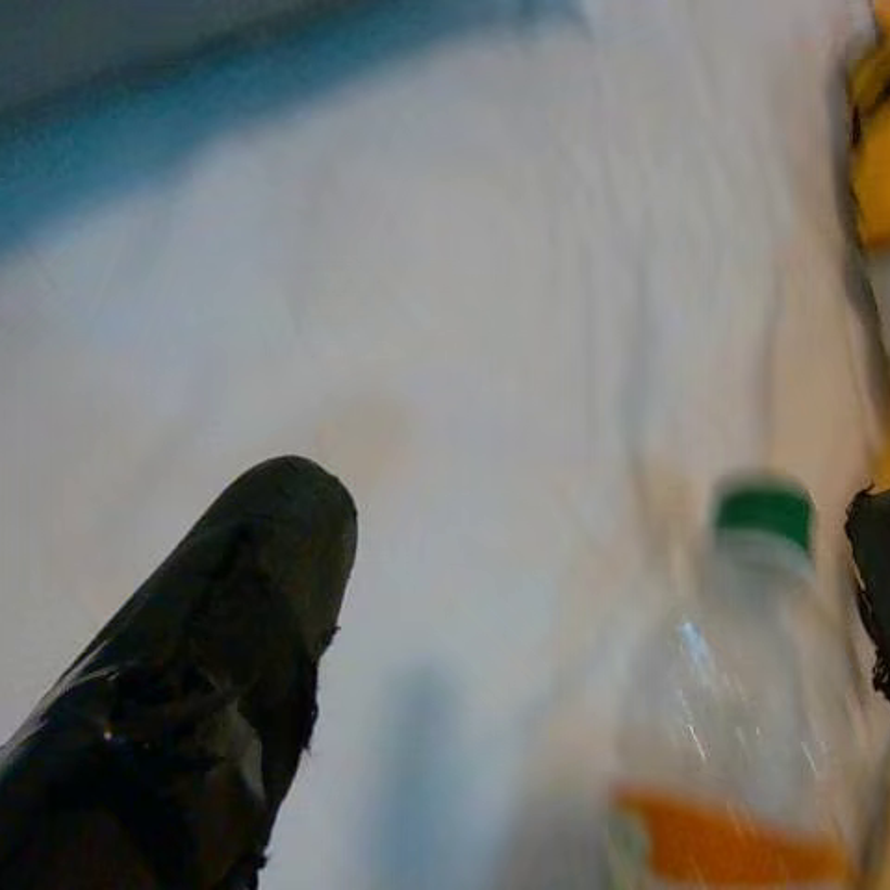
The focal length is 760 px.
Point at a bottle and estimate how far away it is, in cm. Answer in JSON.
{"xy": [737, 770], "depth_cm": 20.6}
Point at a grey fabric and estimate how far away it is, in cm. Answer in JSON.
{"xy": [76, 32], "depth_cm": 20.4}
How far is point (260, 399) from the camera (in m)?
0.23
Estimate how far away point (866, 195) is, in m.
0.29
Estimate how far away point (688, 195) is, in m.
0.31
